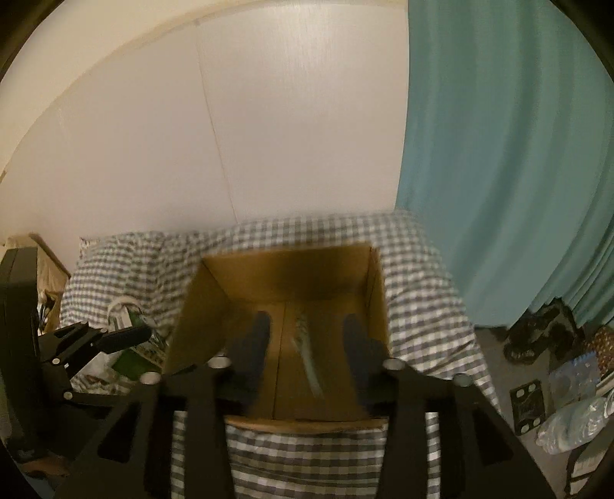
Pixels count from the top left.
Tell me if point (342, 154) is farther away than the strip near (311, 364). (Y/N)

Y.

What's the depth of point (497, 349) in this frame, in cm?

Roughly 90.4 cm.

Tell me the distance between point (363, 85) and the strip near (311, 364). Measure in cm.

Roughly 40.3 cm.

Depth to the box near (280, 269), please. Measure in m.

Roughly 0.287 m.

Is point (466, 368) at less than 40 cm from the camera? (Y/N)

Y.

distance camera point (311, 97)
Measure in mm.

Roughly 304 mm.

